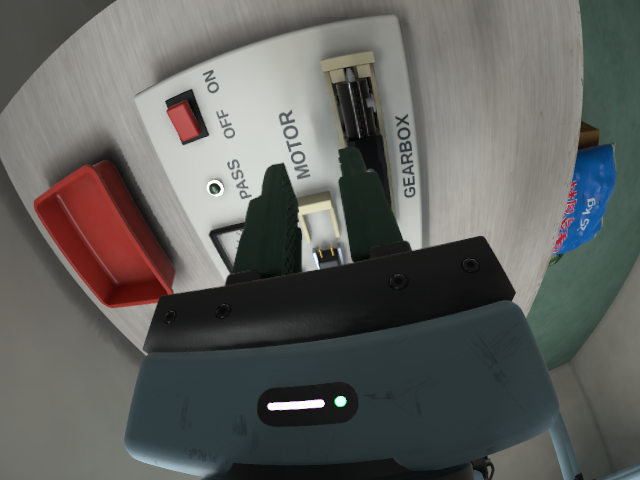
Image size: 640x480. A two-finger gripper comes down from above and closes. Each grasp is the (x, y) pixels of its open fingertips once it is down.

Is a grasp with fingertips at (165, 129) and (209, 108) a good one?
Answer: Yes

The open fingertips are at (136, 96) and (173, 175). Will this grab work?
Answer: No

